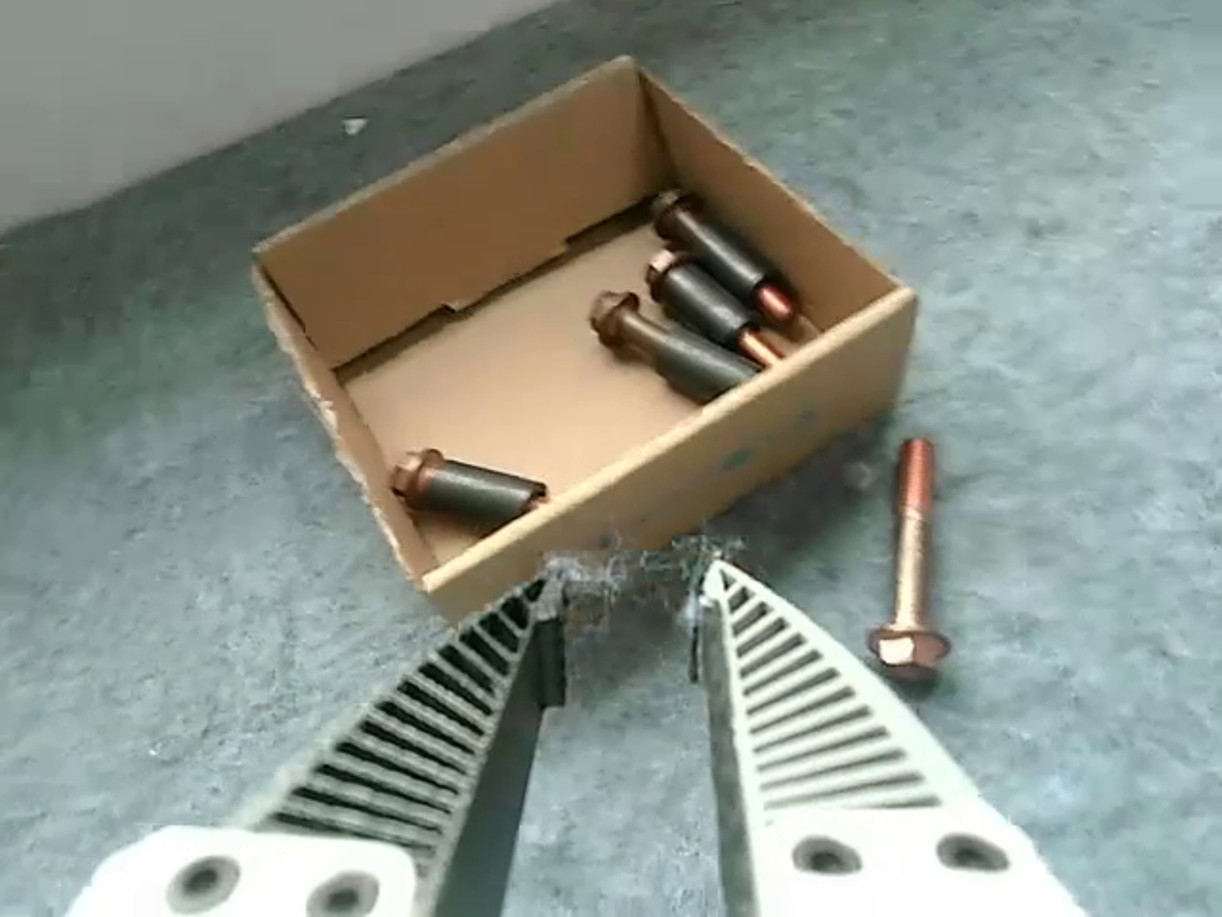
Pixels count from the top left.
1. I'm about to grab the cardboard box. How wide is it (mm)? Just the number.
155
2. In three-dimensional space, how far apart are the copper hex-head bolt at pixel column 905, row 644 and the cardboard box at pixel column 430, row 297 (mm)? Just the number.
201
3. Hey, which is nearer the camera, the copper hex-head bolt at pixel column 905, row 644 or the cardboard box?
copper hex-head bolt
